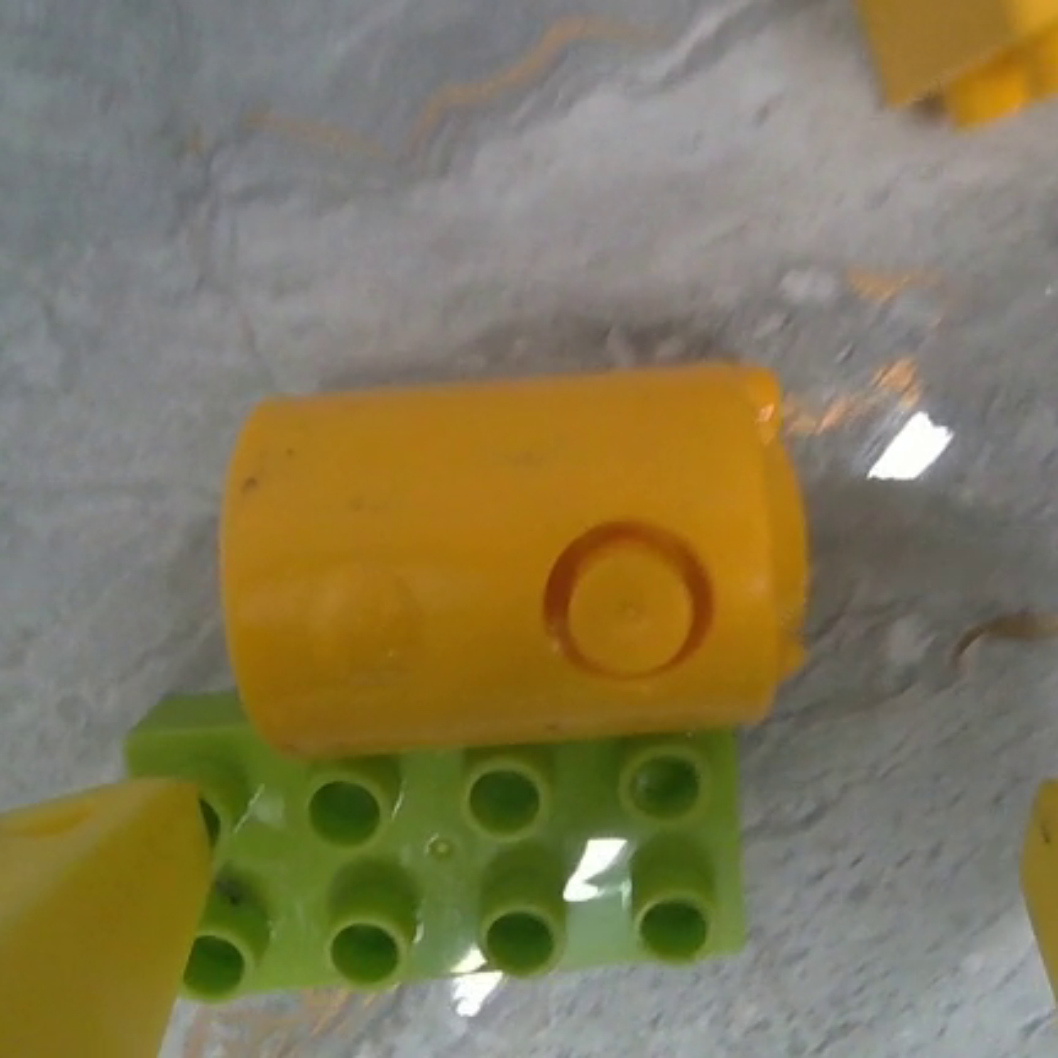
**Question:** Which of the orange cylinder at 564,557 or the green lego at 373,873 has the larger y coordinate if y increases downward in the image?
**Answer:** the green lego

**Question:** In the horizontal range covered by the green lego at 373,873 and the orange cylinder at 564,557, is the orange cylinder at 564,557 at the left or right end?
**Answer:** right

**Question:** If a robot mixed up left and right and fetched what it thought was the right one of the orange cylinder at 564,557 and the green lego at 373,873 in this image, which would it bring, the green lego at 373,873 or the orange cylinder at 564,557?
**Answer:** the green lego

